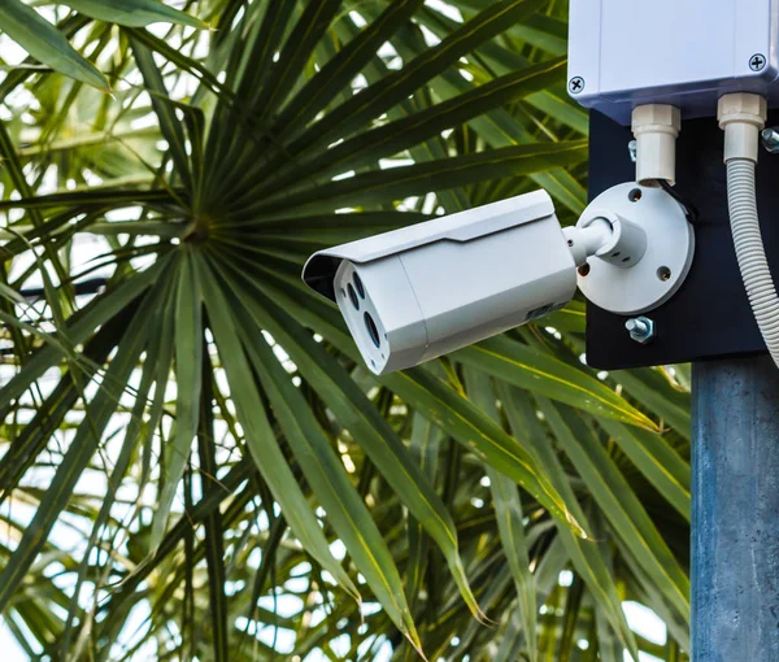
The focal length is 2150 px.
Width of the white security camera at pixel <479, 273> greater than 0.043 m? yes
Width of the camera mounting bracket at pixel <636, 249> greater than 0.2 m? no
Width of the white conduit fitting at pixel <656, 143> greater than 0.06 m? no
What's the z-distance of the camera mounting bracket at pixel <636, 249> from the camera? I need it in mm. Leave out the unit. 1456
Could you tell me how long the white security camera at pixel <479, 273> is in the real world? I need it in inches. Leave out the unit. 8.9
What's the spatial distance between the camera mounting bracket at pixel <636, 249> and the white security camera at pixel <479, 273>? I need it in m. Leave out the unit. 0.148
